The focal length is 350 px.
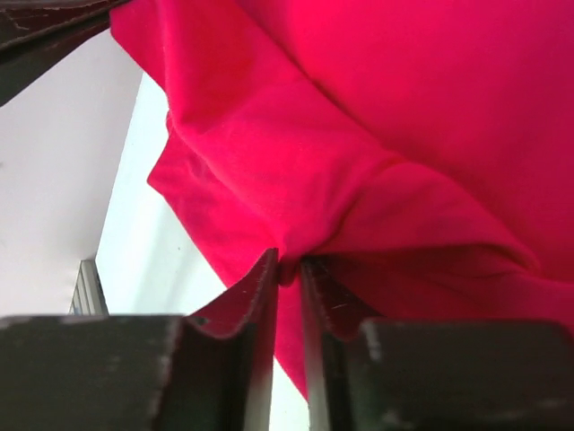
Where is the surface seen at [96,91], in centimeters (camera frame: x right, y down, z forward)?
(-21.4, -13.9, 38.1)

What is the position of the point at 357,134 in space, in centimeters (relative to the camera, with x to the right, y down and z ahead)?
(2.5, -3.2, 13.3)

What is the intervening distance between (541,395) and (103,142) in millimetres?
468

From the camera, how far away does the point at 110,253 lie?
0.395 meters

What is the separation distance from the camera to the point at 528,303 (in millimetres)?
89

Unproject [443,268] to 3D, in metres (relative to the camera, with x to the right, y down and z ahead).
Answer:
(0.046, 0.016, 0.106)

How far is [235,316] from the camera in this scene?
80mm

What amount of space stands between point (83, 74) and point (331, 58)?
1.094ft

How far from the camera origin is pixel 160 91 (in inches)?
12.34

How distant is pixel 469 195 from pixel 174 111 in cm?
12.1

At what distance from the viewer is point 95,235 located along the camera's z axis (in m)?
0.477

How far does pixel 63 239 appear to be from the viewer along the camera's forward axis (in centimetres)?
45.5

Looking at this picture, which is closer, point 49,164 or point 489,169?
point 489,169

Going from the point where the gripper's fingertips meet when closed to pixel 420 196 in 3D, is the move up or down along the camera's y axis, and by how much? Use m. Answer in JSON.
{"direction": "up", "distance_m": 0.024}

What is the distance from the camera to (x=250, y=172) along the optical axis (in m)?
0.145

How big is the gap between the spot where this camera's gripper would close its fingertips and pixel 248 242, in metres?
0.044

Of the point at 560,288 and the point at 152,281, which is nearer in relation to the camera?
the point at 560,288

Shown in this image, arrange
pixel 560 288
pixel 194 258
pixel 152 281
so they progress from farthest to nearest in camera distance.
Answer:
pixel 152 281
pixel 194 258
pixel 560 288

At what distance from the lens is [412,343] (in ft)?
0.108

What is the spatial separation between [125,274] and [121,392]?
35.7 cm

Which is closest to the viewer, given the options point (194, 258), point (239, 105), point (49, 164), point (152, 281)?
point (239, 105)

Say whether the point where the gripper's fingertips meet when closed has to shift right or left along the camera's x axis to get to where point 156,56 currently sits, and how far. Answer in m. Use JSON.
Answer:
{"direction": "left", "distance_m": 0.064}

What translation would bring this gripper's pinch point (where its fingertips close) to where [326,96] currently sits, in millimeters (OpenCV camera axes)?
(16, -69, 0)

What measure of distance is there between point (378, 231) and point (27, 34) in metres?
0.148

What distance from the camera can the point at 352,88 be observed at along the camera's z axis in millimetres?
140

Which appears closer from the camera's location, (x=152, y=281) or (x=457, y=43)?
(x=457, y=43)

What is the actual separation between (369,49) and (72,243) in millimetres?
472
